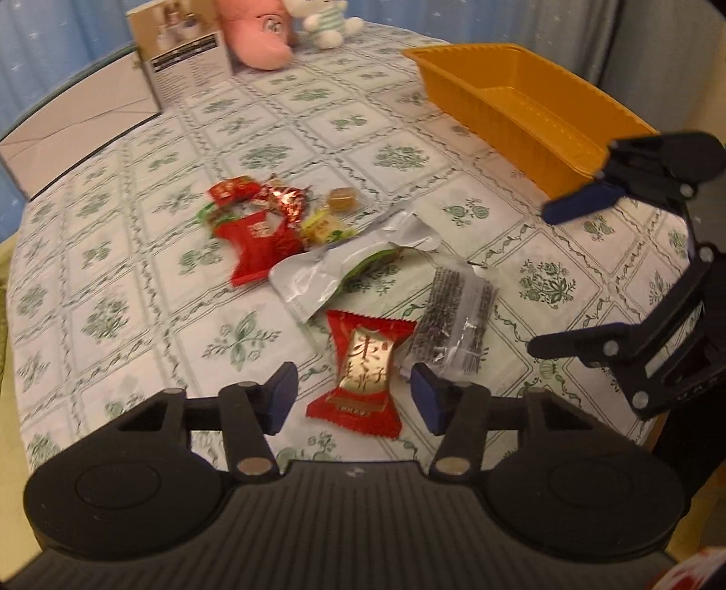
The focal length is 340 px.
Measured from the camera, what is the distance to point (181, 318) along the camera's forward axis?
0.227 meters

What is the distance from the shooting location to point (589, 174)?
0.198 metres

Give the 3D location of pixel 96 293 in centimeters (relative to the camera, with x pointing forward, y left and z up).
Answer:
(24.3, 23.4, -0.6)

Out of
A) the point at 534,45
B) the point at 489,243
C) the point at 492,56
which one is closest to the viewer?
the point at 489,243

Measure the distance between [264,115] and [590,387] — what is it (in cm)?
43.1

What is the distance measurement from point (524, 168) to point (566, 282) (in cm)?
12.5

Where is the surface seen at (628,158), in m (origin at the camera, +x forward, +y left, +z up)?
(0.151, -0.174, 0.082)

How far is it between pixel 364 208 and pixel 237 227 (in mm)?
103

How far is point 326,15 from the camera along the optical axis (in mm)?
450

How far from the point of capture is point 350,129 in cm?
34.0

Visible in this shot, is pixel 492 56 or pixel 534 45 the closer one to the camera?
pixel 492 56

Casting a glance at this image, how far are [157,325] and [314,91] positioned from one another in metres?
0.346

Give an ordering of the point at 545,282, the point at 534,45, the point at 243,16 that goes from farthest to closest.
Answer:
the point at 534,45
the point at 243,16
the point at 545,282

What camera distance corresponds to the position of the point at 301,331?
21.8 cm

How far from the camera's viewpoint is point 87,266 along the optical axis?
261mm

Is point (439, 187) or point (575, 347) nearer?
point (575, 347)

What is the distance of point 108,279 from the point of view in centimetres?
25.1

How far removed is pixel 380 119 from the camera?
13.79 inches

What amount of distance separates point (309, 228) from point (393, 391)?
5.27 inches

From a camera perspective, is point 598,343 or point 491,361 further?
point 491,361

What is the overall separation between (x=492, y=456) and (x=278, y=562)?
0.169 meters

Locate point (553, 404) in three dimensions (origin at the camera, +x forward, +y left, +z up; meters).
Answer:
(0.079, -0.056, -0.033)

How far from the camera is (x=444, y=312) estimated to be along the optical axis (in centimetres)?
19.6
